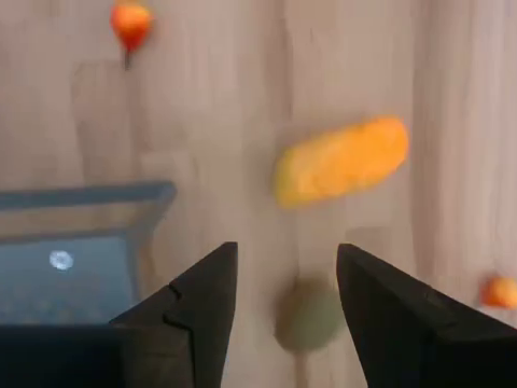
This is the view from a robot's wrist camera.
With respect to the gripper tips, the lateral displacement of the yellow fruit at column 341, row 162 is two inches to the right.
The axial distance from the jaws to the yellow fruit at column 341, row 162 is seven inches.
